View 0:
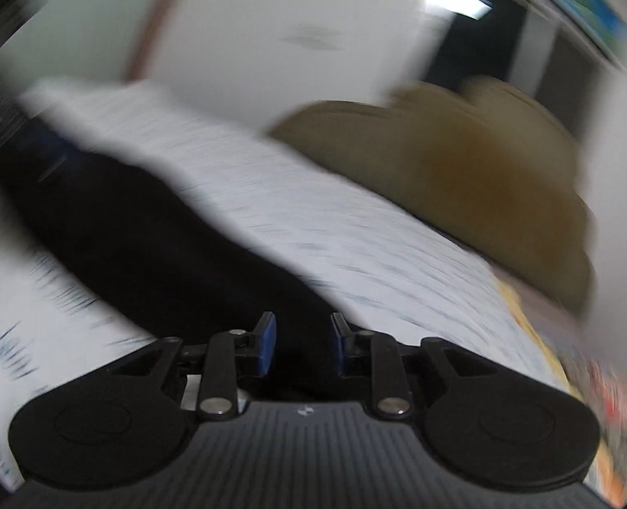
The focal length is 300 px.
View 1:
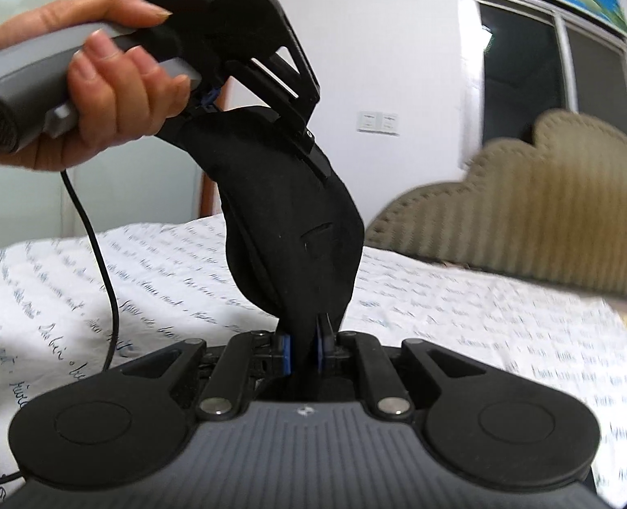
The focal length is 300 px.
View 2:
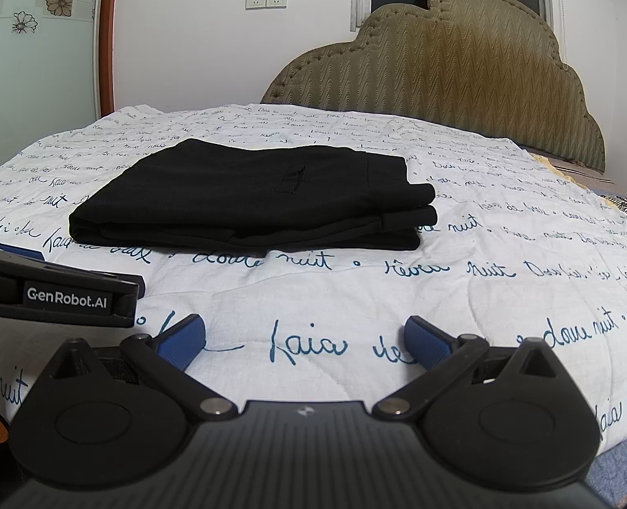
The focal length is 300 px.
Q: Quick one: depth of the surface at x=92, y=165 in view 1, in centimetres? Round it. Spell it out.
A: Eighty-four centimetres
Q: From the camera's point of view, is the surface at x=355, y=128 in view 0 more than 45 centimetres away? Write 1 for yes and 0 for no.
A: 1
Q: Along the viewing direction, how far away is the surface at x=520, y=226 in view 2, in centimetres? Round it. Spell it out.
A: Twenty-six centimetres
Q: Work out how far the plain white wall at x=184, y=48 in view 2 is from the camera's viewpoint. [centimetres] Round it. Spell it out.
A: One hundred four centimetres
